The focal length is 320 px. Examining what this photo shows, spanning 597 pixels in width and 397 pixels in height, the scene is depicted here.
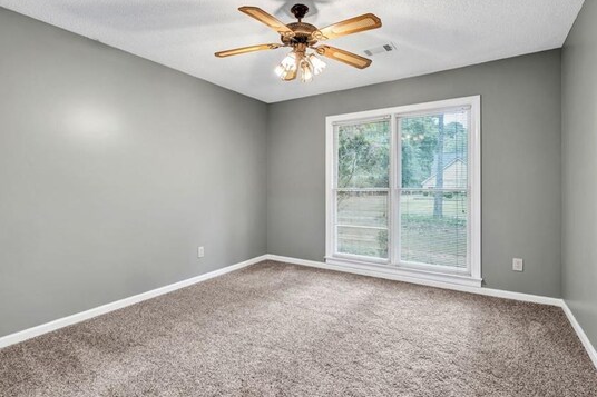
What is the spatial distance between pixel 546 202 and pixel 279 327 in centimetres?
289

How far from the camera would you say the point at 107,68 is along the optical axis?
10.1ft

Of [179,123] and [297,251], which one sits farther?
[297,251]

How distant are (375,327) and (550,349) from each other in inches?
48.8

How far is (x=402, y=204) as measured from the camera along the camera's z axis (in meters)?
4.12

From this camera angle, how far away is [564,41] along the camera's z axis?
2905 millimetres

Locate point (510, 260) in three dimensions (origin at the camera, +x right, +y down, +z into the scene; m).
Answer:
(2.26, 0.66, 3.40)

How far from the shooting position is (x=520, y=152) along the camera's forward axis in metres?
3.30

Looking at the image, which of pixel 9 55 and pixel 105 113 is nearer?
pixel 9 55

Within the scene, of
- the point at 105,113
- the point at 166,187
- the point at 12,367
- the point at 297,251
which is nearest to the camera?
the point at 12,367

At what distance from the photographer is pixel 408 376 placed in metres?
2.06

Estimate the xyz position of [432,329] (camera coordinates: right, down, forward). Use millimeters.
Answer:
(1129, 1100, 2714)

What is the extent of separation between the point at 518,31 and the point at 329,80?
203cm

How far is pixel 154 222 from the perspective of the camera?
3.56m

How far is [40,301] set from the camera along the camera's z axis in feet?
8.77

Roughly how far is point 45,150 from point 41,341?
151 centimetres

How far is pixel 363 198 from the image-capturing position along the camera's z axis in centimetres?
445

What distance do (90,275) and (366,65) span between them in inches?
121

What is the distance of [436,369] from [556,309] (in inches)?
70.6

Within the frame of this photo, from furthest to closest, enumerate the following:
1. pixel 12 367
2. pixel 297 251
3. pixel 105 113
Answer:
pixel 297 251 > pixel 105 113 > pixel 12 367

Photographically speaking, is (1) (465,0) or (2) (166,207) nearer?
(1) (465,0)

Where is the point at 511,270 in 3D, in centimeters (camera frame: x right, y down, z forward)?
(227, 76, 340)

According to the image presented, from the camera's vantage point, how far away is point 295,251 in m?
4.95
